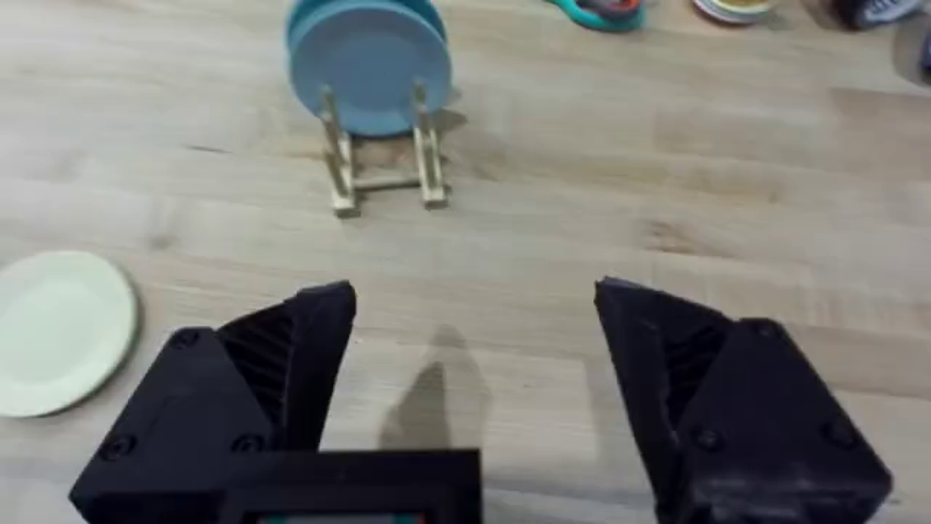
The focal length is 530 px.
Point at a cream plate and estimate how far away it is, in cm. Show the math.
Pixel: (58, 334)
Edge pixels: (70, 251), (70, 406)
Size in the image = 406 - 251 = 155 px
Actual size ≈ 11.2 cm
Depth = focal length × actual size / size in the image = 530 × 11.2 / 155 = 38.3 cm
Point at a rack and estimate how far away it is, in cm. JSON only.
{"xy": [381, 165], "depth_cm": 42.6}
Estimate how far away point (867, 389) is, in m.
0.374
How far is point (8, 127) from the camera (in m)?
0.425
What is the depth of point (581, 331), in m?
0.382
